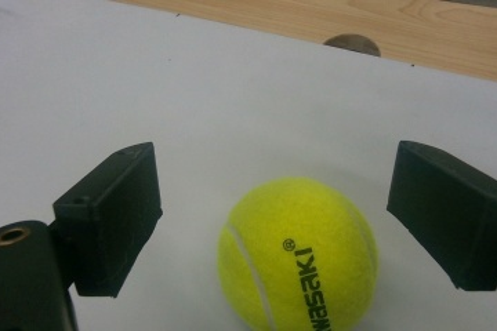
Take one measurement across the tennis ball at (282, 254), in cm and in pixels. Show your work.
Physical size ≈ 5.9 cm
Edge pixels: (218, 254), (376, 254)
Size in pixels = 376 - 218 = 158 px
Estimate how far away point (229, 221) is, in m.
0.120
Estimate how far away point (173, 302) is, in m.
0.161
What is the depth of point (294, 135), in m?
0.197
